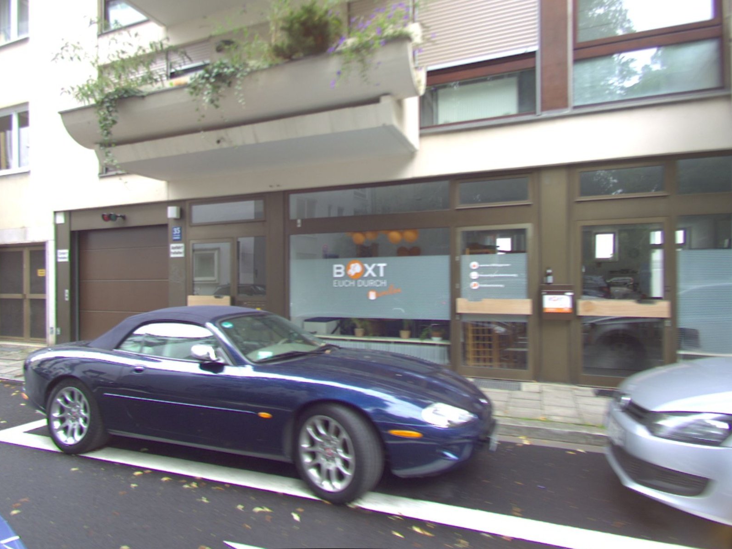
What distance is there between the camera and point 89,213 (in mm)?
8916

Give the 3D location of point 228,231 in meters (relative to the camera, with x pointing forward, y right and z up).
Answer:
(7.82, -2.42, 0.74)

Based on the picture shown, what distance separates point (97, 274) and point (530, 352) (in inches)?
335

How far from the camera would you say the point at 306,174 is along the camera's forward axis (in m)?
7.25

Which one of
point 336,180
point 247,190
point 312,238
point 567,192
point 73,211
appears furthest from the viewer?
point 73,211

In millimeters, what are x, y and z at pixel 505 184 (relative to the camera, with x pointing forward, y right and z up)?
(7339, 2175, 1375)

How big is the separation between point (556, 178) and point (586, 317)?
1.77 metres

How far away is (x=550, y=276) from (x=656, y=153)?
184 centimetres

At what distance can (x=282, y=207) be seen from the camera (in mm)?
7462

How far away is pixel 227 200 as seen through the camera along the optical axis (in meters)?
7.80

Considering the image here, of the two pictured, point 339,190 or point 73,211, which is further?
point 73,211

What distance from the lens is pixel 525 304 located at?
243 inches

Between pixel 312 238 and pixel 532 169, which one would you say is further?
pixel 312 238

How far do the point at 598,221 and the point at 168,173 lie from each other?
6.54 metres

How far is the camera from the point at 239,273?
9.62 m

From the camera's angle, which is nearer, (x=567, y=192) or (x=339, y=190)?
(x=567, y=192)

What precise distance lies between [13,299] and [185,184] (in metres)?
5.70

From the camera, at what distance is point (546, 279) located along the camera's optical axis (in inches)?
243

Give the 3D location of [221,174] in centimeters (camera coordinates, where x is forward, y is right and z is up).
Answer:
(773, -251, 167)

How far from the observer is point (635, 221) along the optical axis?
584 centimetres

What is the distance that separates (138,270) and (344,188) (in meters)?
4.65

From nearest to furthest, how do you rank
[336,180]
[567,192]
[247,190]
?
[567,192] < [336,180] < [247,190]

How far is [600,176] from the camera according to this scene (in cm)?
701
